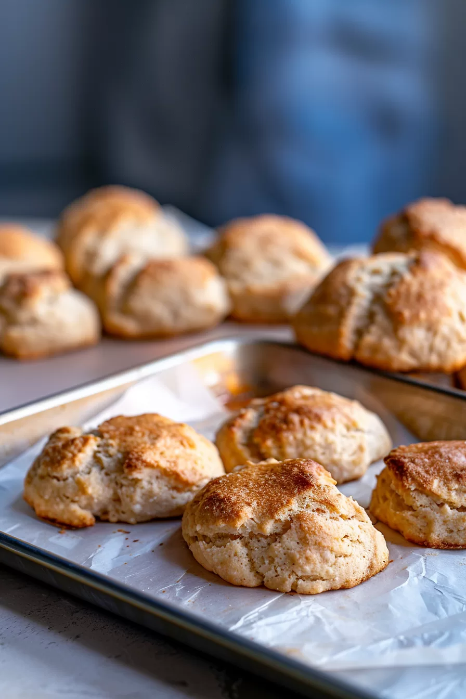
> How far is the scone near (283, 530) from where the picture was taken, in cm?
41.3 centimetres.
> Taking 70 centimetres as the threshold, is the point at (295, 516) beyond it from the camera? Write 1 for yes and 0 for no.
0
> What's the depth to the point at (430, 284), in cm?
Maybe 56.7 centimetres.
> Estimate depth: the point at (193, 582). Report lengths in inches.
I'd estimate 16.2 inches.
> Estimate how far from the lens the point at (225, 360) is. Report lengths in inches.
Around 24.2 inches.
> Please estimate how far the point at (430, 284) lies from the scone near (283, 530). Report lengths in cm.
Just about 20.2 centimetres.
